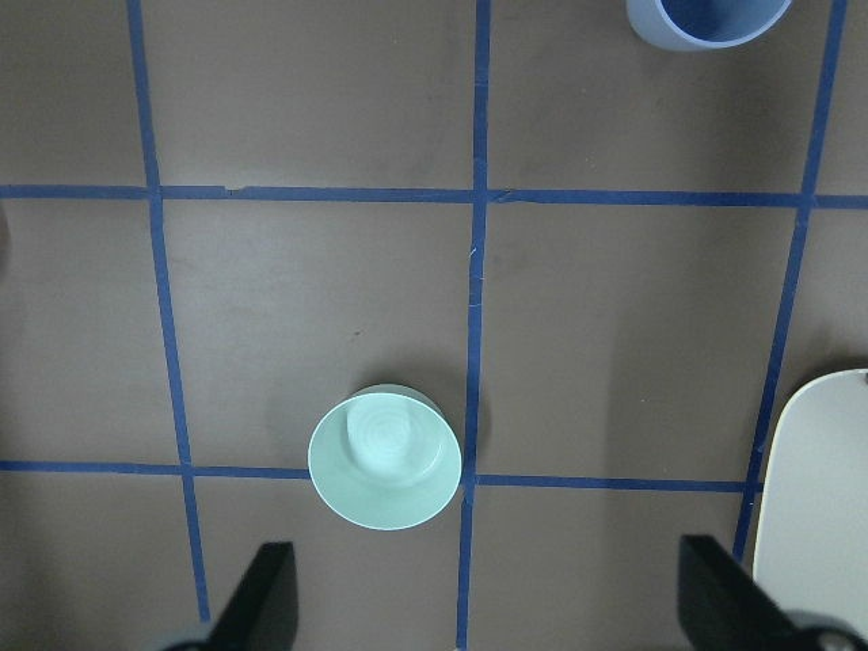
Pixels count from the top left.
By how much, and which way, is the mint-green bowl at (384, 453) off to the side of the gripper? Reply in plain English.
Just about 2.3 inches left.
Please estimate how far the mint-green bowl lies ahead of the gripper tips along its pointing axis. Reply in plain English.
14.2 inches.
